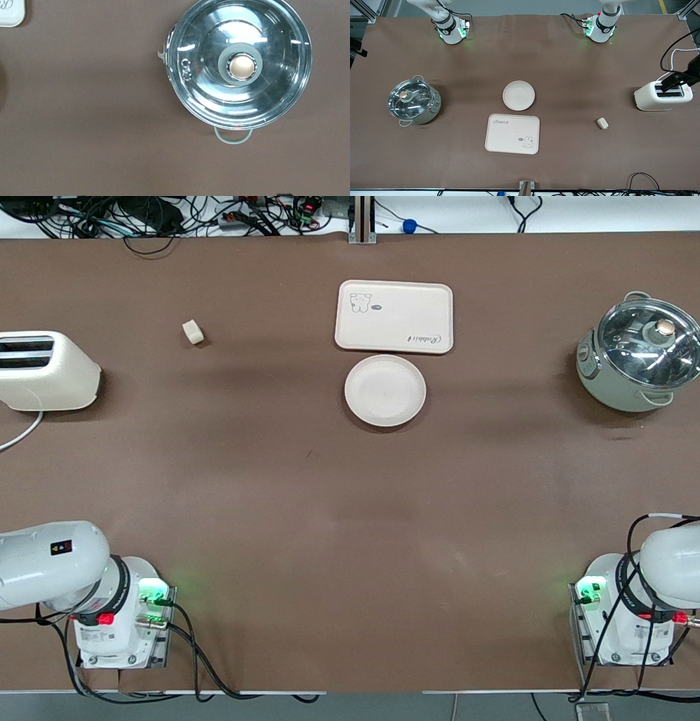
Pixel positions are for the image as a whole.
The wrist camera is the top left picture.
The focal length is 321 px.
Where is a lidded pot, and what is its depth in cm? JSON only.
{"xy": [239, 68], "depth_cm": 49.0}
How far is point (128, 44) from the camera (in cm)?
66.4
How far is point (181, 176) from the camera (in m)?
0.726
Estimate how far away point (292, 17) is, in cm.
52.2
